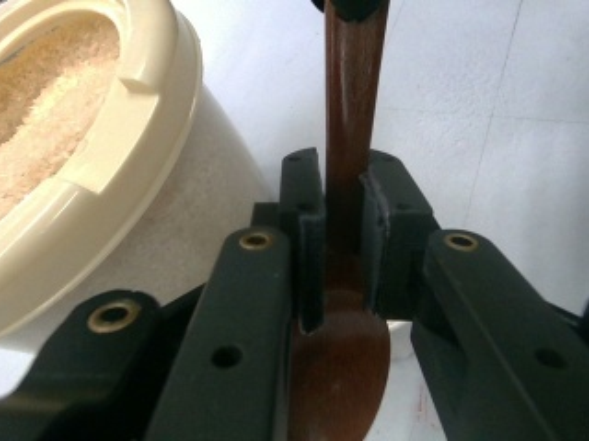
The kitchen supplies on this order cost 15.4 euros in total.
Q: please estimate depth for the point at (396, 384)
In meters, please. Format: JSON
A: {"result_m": 0.21}
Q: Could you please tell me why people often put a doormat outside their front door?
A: People use a doormat to wipe their shoes so that less dirt gets carried indoors.
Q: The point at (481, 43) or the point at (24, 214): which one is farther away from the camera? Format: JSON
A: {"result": "point at (481, 43)"}
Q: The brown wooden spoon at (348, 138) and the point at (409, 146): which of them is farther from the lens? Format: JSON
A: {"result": "point at (409, 146)"}
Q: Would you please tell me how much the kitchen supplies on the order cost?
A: 15.4 euros
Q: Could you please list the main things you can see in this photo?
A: I can see a brown wooden spoon, a round tub of pale grains with a cream rim, a black gripper and a whitish surface.
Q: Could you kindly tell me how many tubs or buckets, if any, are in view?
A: There is one tub in view.
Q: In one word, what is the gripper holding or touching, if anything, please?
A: Spoon
